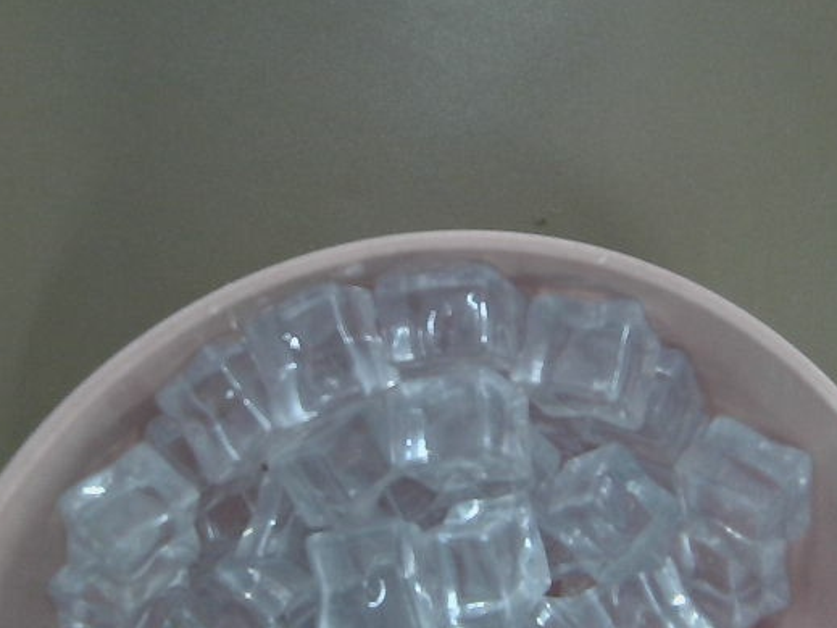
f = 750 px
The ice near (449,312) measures 2.2 centimetres across.
